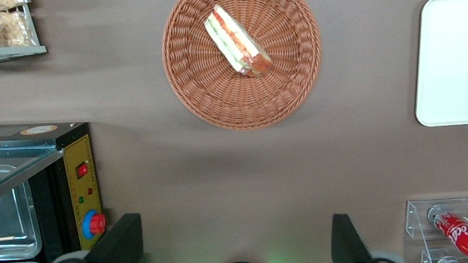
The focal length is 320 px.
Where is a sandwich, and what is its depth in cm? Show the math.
Location: (236, 42)
Endpoints: (208, 15), (262, 74)
Size in pixels = √((262 − 208)² + (74 − 15)²) = 80 px
Actual size ≈ 14.6 cm
Distance from the camera = focal length × actual size / size in pixels = 320 × 14.6 / 80 = 58.4 cm
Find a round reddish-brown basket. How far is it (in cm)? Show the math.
Location: (188, 81)
Endpoints: (162, 49), (321, 49)
Size in pixels = 321 − 162 = 159 px
Actual size ≈ 29.2 cm
Distance from the camera = focal length × actual size / size in pixels = 320 × 29.2 / 159 = 58.8 cm
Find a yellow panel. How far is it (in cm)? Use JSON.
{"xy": [78, 186], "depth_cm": 61.9}
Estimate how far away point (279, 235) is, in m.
0.755
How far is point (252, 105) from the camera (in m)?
0.660
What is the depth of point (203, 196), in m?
0.726
